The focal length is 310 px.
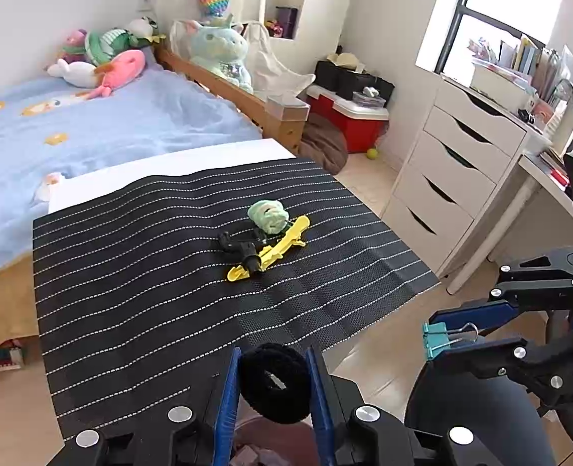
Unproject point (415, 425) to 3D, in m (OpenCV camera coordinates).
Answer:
(0.163, 0.228, 0.300)

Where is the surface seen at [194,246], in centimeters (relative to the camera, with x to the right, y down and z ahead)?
(-9.4, 1.3, 30.8)

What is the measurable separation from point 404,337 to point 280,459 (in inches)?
21.98

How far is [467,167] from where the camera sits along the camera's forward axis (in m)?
0.874

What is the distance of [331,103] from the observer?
1.582 metres

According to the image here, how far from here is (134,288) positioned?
257 millimetres

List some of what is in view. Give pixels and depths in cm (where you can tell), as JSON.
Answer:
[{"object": "black striped mat", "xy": [149, 302], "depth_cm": 24.9}, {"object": "pale green wad", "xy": [267, 216], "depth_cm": 33.1}, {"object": "yellow clip", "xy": [269, 254], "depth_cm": 31.0}, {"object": "blue-covered bed", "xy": [18, 151]}, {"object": "black fabric ring", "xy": [275, 382]}]

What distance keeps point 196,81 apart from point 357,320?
900 mm

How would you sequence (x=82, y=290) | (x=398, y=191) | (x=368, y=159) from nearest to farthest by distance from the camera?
(x=82, y=290) → (x=398, y=191) → (x=368, y=159)

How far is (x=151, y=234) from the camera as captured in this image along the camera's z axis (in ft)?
1.013

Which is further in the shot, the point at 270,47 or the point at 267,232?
the point at 270,47

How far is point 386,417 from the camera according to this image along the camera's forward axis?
7.0 centimetres

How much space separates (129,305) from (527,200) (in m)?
1.062

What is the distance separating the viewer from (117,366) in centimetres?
20.0

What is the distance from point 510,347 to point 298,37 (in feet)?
5.789

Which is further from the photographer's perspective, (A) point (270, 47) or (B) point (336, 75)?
(B) point (336, 75)

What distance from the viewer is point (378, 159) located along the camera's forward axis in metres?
1.802

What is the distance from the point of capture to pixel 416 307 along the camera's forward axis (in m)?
0.992
